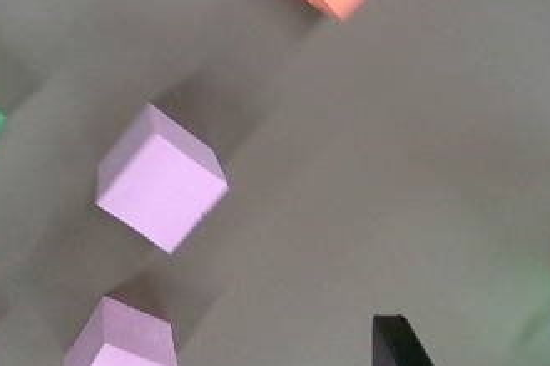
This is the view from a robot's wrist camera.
Moving sideways, through which edge could the purple block at pixel [159, 176] leave the frame only after the longer trip: left or right?
=> right
Pulling the pink block at pixel [122, 358] to centre it in the picture: is the trailing edge its right or left side?
=> left
Would shifting the gripper slightly leftward, as seen by the camera, bring it nearer to the pink block at pixel [122, 358]?
=> yes
